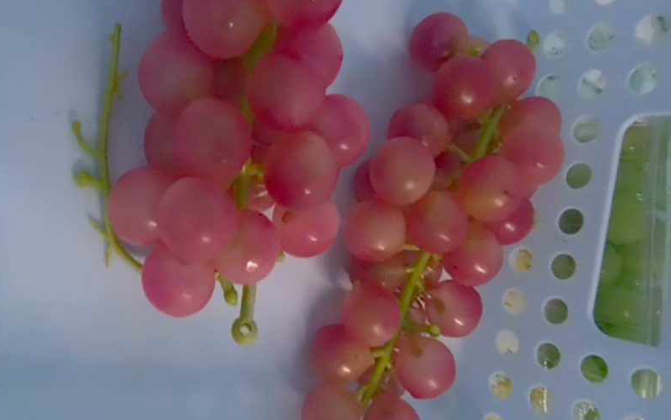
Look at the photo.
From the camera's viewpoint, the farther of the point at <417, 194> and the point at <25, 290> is the point at <417, 194>.
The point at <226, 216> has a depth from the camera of 0.13 metres.
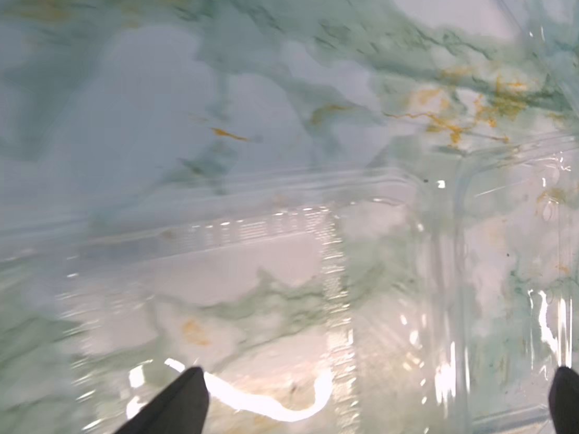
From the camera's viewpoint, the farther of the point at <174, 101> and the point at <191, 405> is the point at <174, 101>.
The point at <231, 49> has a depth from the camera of 0.13 metres.
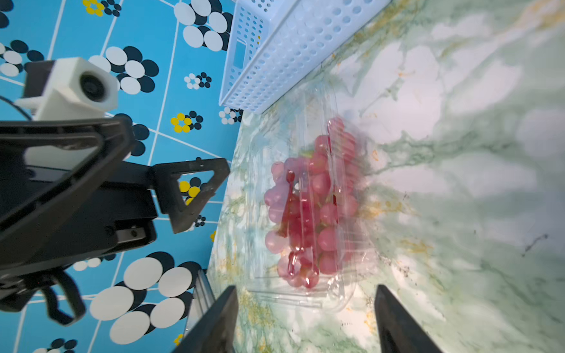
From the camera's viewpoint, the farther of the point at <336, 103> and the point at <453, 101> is the point at <336, 103>.
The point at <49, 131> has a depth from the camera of 0.11 metres.
